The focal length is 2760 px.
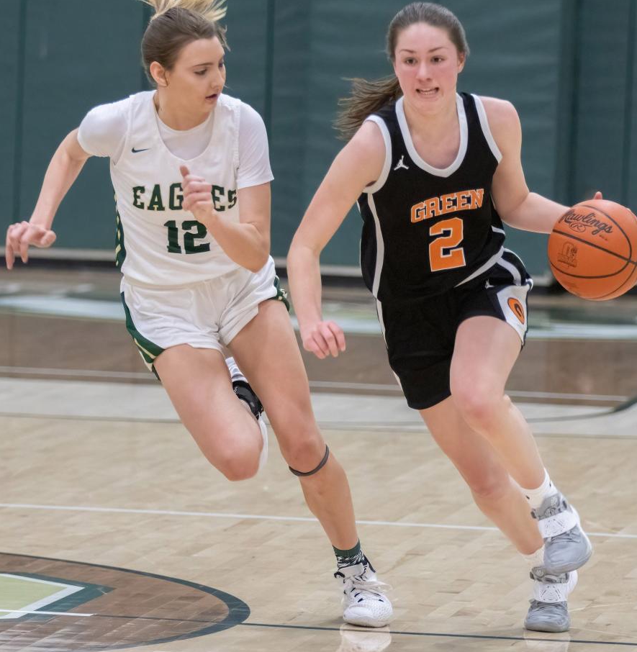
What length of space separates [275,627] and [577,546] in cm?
86

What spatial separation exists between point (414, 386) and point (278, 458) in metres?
4.67

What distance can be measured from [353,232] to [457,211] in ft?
65.5

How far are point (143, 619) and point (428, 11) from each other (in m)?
1.85

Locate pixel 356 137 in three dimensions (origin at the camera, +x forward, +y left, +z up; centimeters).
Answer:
(749, -10, 51)

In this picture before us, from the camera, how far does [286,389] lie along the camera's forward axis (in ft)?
25.3

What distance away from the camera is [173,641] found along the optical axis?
23.9 feet

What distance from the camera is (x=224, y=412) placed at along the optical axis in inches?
302

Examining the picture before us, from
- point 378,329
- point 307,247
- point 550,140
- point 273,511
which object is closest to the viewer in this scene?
point 307,247

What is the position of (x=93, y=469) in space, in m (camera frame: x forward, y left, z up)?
(11.68, 0.95, -0.61)

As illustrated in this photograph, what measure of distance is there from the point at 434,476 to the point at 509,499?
13.1ft

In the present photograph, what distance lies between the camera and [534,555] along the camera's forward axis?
7.80 metres

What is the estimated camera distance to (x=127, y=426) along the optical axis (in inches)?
534

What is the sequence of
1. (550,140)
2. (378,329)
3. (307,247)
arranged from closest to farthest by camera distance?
(307,247), (378,329), (550,140)

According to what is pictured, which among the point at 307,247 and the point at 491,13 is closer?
the point at 307,247

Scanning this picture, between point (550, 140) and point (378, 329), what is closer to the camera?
point (378, 329)

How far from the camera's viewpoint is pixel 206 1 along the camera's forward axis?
8036 millimetres

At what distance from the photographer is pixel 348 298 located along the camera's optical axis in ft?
84.0

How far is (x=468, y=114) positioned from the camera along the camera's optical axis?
25.3 ft

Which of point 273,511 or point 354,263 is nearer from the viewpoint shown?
point 273,511

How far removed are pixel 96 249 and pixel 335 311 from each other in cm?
604

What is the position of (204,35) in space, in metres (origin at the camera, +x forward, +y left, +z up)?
(7.72, 0.32, 0.81)

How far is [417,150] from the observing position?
7.53 m
